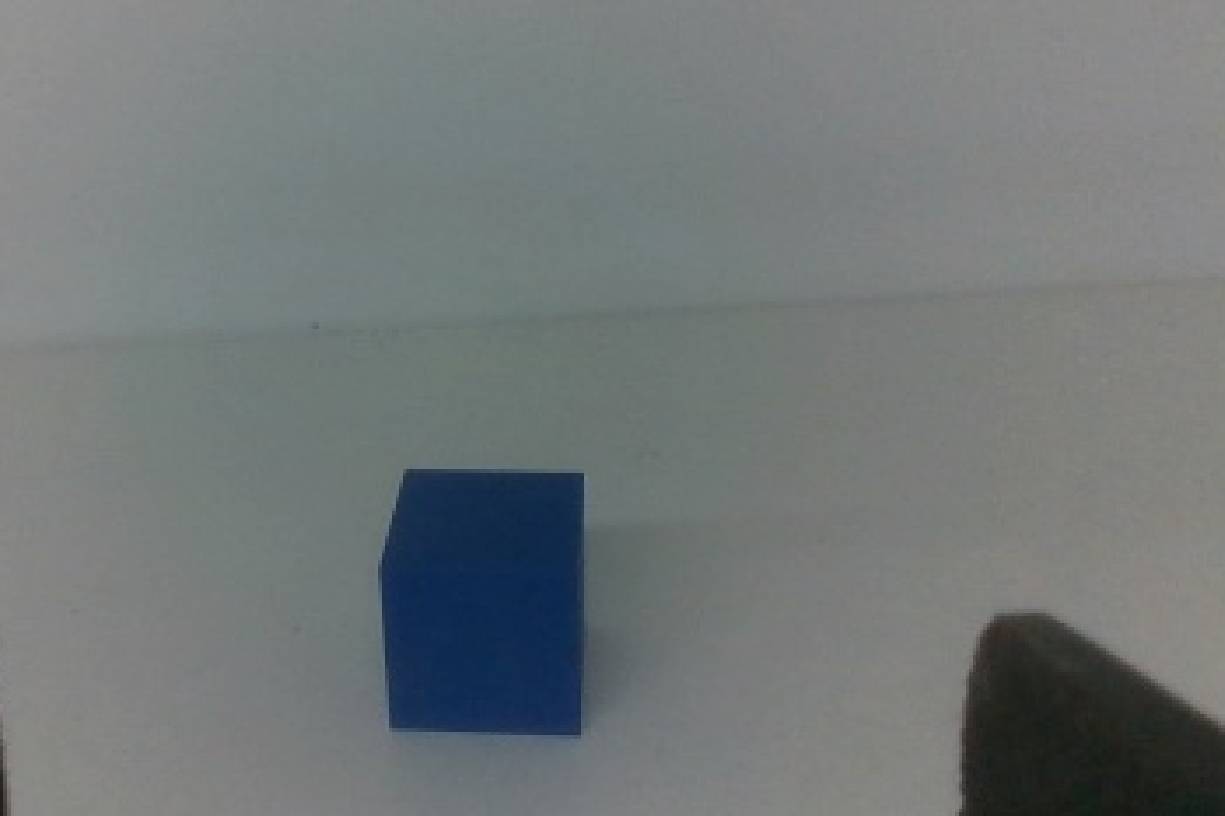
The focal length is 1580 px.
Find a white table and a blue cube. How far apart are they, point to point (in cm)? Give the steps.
White table: at (1062, 467), depth ≈ 52.0 cm
Blue cube: at (484, 604), depth ≈ 39.6 cm
Gap in the image plane ≈ 19.4 cm
Depth gap = 52.0 - 39.6 = 12.4 cm
Straight-line distance = √(gap in the image plane² + depth gap²) = √(19.4² + 12.4²) = 23.0 cm
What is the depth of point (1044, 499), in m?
0.503
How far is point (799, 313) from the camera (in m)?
0.631
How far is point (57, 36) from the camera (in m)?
0.588
